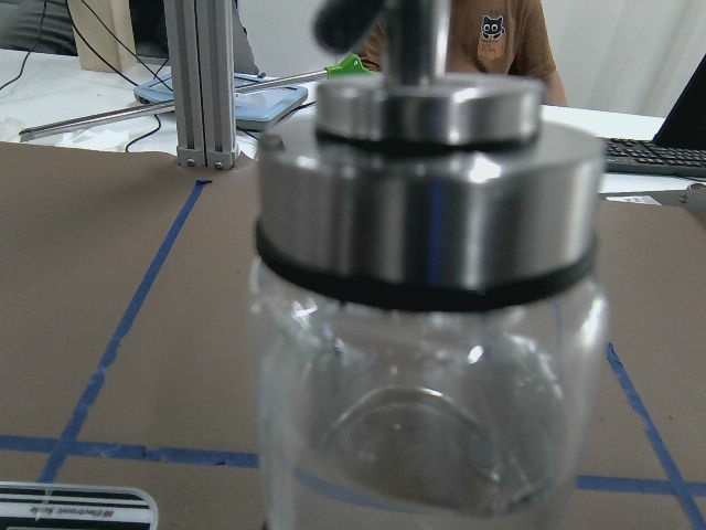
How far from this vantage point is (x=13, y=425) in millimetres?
321

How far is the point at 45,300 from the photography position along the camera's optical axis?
0.415 meters

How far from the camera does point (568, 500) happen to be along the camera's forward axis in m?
0.317

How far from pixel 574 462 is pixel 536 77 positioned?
4.661ft

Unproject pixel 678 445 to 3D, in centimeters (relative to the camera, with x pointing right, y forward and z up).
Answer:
(23.0, 35.9, -12.9)

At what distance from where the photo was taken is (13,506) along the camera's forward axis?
26.0 centimetres

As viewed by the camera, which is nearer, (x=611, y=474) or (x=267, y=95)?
(x=611, y=474)

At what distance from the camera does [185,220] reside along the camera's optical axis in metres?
0.523

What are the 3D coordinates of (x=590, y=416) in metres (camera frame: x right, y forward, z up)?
(0.172, 0.372, -0.112)

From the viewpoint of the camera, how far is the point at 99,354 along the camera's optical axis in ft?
1.224

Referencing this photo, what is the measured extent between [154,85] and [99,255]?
673 millimetres

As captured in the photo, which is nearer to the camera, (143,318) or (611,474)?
(611,474)

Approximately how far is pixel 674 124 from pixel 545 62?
2.922ft

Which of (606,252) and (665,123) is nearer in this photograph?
(606,252)

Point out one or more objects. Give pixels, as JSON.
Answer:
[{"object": "bottle", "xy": [425, 332]}]

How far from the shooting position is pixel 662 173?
97.7cm

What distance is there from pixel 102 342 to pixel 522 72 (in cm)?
148.7

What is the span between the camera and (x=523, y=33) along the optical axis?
4.848 ft
